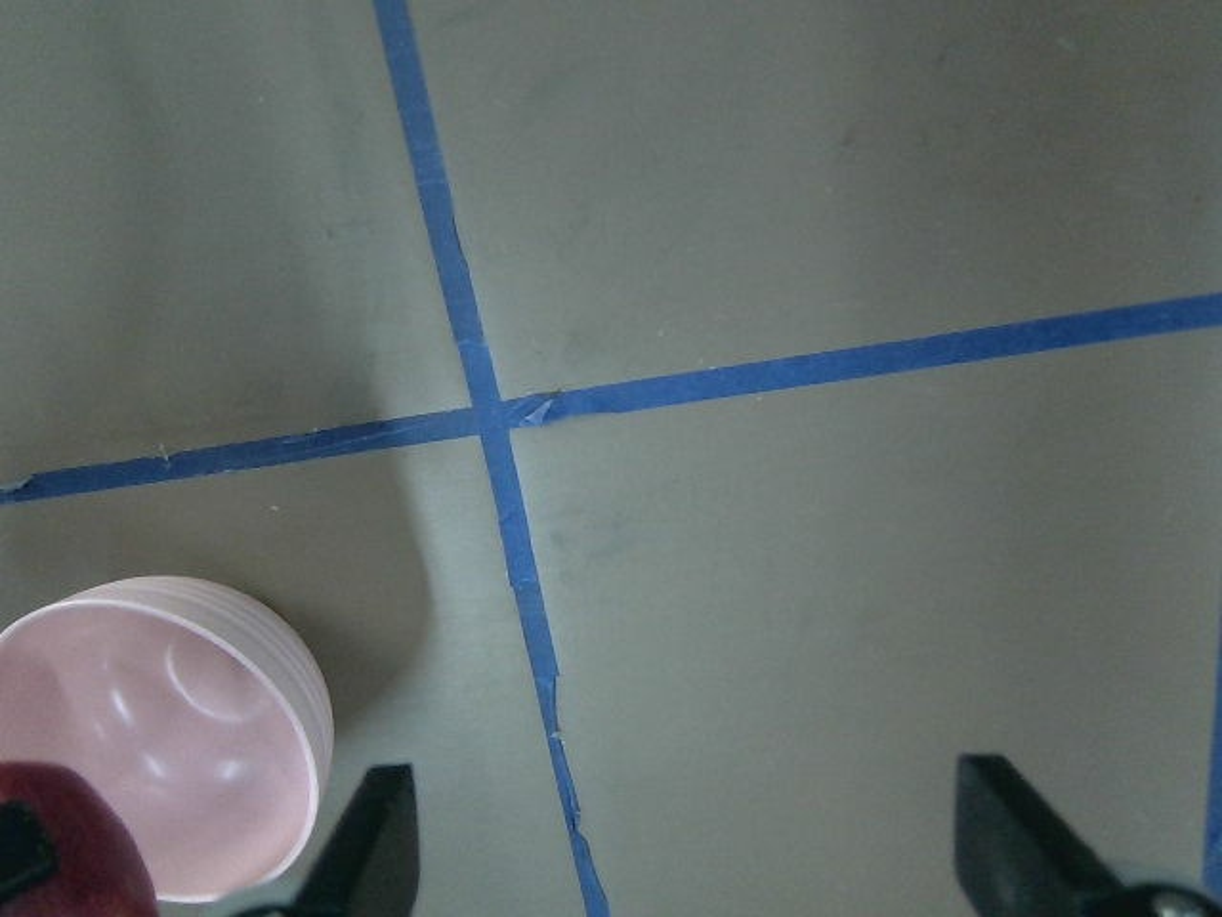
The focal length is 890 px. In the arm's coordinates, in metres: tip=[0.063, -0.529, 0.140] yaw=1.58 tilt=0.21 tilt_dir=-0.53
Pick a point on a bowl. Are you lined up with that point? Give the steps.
Bowl: at (163, 686)
Where the gripper would land: (698, 513)
Error right in the image ≈ -0.208 m
Error up in the image ≈ -0.077 m
Image right, in the arm's axes = (cos(yaw), sin(yaw)) = (cos(1.58), sin(1.58)) = (-0.009, 1.000)
Image up, in the arm's axes = (-sin(yaw), cos(yaw)) = (-1.000, -0.009)
Move = error right × image right + error up × image up = -0.208 × (-0.009, 1.000) + (-0.077) × (-1.000, -0.009) = (0.079, -0.207) m
New position = tip + move = (0.063, -0.529) + (0.079, -0.207) = (0.142, -0.736) m
Length of the move = √(0.079² + (-0.207)²) = 0.222 m
Lined up (within 0.02 m)? 0.222 ≥ 0.02, so no
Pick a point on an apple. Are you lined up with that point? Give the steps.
Apple: at (100, 879)
Where the gripper would land: (698, 513)
Error right in the image ≈ -0.148 m
Error up in the image ≈ -0.061 m
Image right, in the arm's axes = (cos(yaw), sin(yaw)) = (cos(1.58), sin(1.58)) = (-0.009, 1.000)
Image up, in the arm's axes = (-sin(yaw), cos(yaw)) = (-1.000, -0.009)
Move = error right × image right + error up × image up = -0.148 × (-0.009, 1.000) + (-0.061) × (-1.000, -0.009) = (0.062, -0.147) m
New position = tip + move = (0.063, -0.529) + (0.062, -0.147) = (0.125, -0.676) m
Length of the move = √(0.062² + (-0.147)²) = 0.160 m
Lined up (within 0.02 m)? 0.160 ≥ 0.02, so no
